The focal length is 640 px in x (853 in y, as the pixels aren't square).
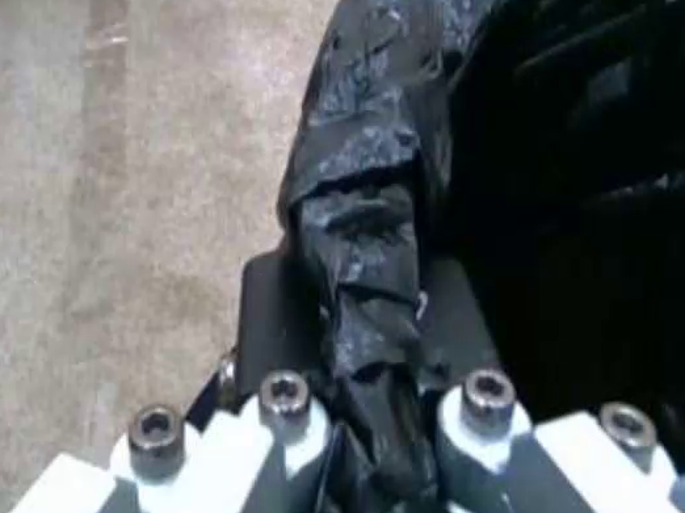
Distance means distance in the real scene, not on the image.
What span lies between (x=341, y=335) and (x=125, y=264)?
479mm

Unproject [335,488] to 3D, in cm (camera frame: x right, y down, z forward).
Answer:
(-0.1, 2.4, 9.1)

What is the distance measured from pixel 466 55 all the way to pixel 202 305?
419mm

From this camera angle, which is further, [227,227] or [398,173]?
[227,227]

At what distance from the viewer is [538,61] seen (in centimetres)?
16.2

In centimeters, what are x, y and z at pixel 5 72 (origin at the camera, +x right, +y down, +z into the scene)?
(-37.5, -15.4, 68.0)

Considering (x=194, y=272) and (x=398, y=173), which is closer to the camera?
(x=398, y=173)

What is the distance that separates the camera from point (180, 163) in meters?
0.617

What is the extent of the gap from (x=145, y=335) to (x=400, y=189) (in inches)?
16.81

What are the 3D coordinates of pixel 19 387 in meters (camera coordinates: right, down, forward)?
(-0.242, 0.074, 0.459)

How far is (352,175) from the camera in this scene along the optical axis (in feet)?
0.351

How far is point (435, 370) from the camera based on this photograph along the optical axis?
0.324 feet

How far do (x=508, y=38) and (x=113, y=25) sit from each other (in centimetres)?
70.0

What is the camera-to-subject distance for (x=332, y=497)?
9.1 cm

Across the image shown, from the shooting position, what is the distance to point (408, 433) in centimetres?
9.1

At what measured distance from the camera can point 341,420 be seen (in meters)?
0.094

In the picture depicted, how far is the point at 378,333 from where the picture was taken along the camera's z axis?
9.7cm

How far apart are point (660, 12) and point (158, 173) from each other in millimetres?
511

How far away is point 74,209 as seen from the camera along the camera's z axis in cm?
56.9

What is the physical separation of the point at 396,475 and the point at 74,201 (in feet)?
1.824
